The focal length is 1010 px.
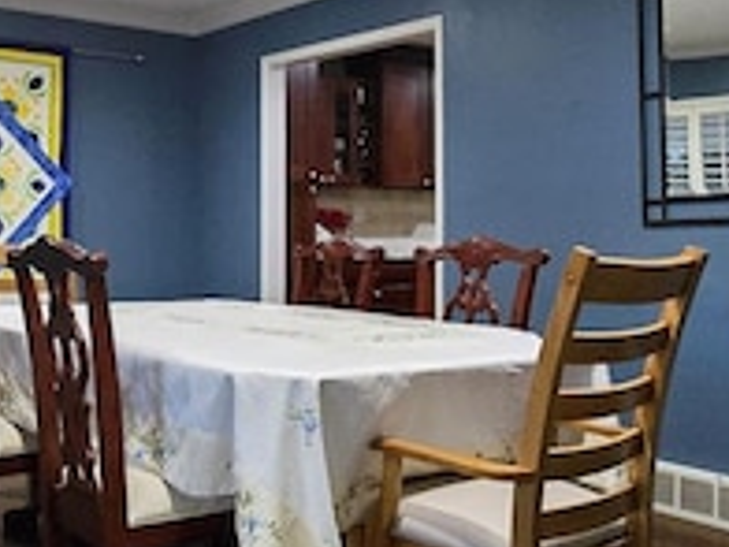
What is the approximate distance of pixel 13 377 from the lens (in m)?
2.68

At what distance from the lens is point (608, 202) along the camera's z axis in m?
3.69

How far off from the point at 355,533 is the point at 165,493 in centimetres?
41

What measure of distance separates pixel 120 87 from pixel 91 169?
0.51 meters

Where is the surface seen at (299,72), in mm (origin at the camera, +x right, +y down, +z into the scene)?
(-367, -1102, 5480)

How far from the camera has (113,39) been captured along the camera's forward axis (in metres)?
5.58

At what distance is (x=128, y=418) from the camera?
223 centimetres

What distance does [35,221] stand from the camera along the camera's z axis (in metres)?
5.25

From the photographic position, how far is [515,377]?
210 cm

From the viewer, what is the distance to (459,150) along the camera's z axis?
14.0 feet

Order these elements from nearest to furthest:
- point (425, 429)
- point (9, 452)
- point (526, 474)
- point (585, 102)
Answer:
point (526, 474) < point (425, 429) < point (9, 452) < point (585, 102)

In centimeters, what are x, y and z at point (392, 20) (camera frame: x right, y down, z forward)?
(12, -116, 458)

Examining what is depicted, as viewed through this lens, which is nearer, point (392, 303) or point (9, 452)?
point (9, 452)

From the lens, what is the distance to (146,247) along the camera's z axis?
5747 millimetres

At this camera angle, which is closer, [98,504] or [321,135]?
[98,504]

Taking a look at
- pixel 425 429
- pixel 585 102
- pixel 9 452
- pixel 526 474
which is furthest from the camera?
pixel 585 102

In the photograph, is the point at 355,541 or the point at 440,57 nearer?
the point at 355,541

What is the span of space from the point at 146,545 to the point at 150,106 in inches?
161

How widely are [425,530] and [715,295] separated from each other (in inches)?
75.1

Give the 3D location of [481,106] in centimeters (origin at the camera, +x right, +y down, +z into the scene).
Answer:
(47, -69, 416)

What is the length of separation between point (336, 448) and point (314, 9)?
11.8 feet

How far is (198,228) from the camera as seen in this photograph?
5.88 meters

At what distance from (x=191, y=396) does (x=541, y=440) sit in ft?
2.33
